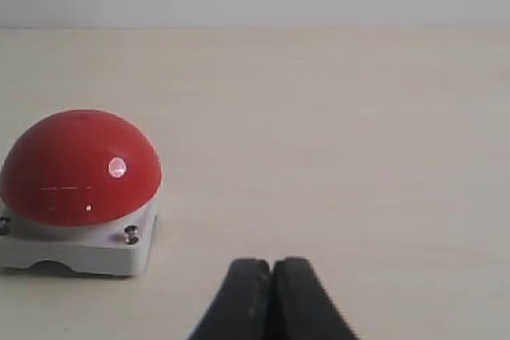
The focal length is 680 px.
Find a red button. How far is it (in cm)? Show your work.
Location: (84, 167)
Opposite edges: (2, 167), (160, 167)
Span in pixels = 160 - 2 = 158 px
True span ≈ 8.5 cm
Distance from the camera = focal length * true span / span in pixels = 680 * 8.5 / 158 = 36.6 cm
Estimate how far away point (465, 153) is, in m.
0.508
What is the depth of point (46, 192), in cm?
35.6
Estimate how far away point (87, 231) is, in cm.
38.9
